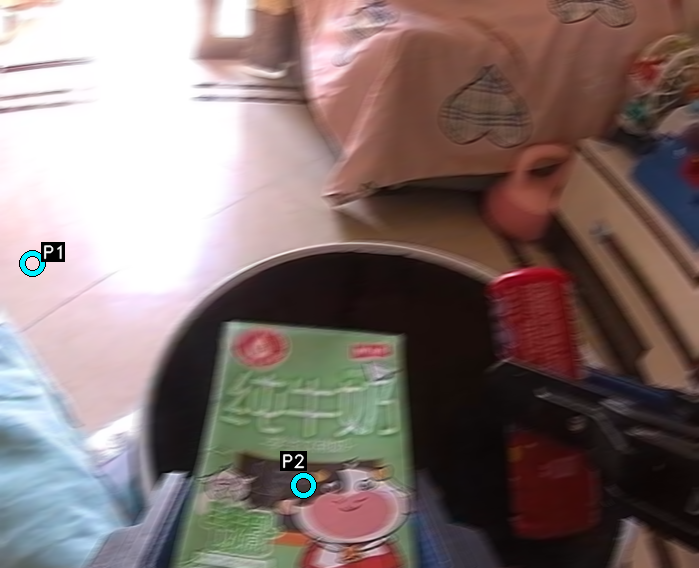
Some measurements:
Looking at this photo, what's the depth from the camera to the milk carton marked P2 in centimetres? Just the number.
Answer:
9.9
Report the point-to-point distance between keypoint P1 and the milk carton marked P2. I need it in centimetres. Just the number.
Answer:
107.2
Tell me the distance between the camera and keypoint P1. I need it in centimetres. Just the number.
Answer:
95.0
